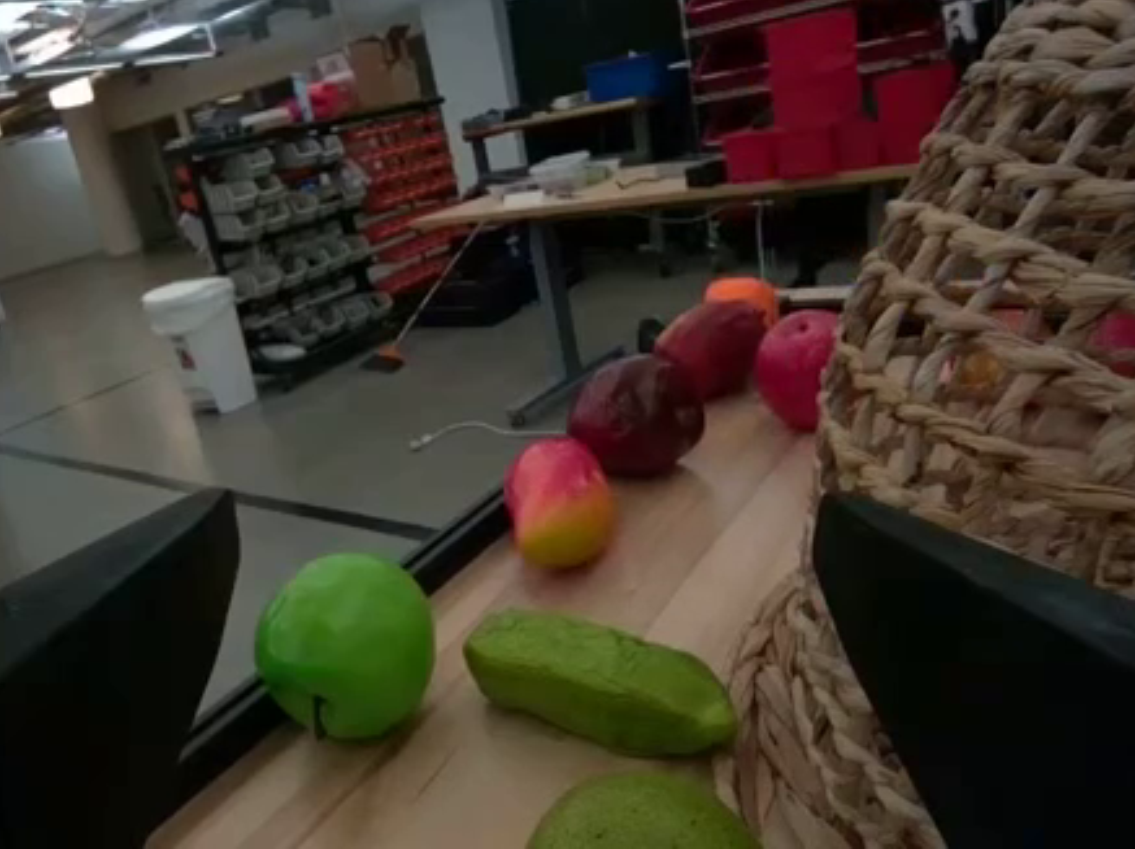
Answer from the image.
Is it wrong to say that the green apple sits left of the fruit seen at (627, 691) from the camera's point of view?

No

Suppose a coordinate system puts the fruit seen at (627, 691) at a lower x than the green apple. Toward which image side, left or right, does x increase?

Left

